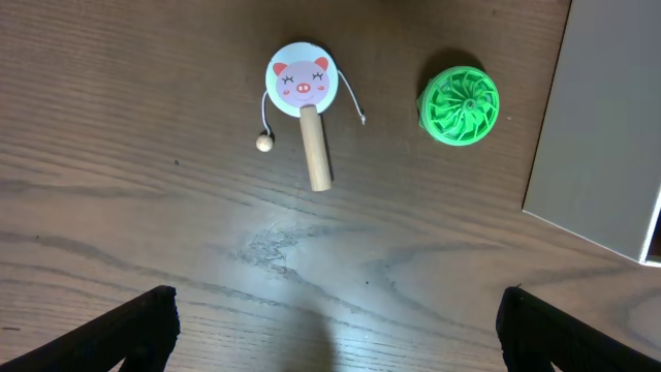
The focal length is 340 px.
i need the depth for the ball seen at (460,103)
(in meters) About 0.216 meters from the camera.
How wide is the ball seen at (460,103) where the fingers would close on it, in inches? Best guess: 2.1 inches.
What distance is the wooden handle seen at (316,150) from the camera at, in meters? 0.234 meters or so.
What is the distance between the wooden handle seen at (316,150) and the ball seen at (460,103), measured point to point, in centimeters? Best guess: 9.9 centimeters.
